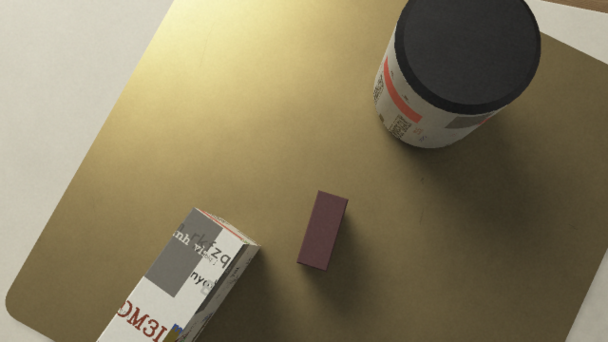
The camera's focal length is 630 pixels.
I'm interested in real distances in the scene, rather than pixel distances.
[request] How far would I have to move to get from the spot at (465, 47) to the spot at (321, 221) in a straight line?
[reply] 12.3 cm
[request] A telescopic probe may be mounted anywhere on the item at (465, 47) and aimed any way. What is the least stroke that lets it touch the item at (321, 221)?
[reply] 5.7 cm
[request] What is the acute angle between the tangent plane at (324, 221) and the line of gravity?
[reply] 90 deg
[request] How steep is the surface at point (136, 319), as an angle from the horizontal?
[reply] 0 deg
